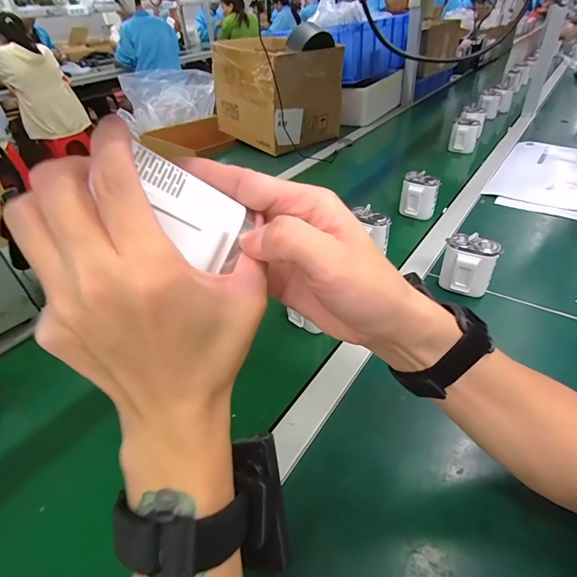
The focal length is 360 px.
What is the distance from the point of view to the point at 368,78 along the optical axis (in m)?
1.255

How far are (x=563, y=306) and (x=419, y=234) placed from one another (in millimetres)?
300

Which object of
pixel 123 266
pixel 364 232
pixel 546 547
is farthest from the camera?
pixel 546 547

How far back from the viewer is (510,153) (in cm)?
99.2

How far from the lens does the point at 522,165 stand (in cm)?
90.8

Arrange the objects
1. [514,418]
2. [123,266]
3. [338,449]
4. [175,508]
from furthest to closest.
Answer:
[338,449]
[514,418]
[175,508]
[123,266]

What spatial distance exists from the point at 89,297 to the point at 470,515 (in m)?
0.366

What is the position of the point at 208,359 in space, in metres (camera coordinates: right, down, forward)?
(-0.038, 0.034, 0.171)

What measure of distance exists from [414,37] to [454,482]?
1613 millimetres

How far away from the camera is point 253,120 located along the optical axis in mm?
1103

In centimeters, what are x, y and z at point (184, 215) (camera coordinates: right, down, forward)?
(-5.1, -3.6, 17.7)

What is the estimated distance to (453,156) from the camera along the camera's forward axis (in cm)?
102.8

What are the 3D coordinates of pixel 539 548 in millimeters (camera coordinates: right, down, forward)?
(208, 215, 298)

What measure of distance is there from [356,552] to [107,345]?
0.294 meters

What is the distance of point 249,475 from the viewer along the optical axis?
0.203 meters

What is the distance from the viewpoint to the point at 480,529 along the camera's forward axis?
318 mm

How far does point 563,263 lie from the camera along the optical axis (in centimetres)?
60.6

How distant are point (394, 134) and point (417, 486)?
1.383 metres

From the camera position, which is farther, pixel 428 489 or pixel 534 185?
pixel 534 185

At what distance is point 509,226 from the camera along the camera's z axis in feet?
2.300

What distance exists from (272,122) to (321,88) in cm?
18.2

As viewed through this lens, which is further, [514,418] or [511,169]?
[511,169]

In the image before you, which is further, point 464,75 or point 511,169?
point 464,75
